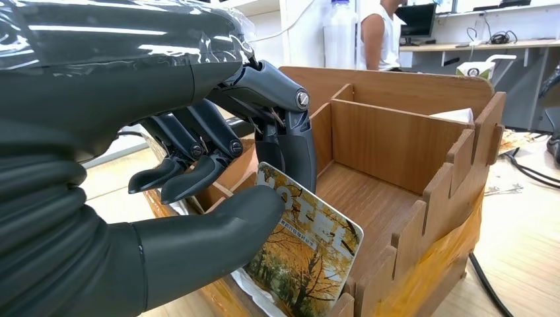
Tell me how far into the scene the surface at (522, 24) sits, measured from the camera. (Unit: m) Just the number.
1.64

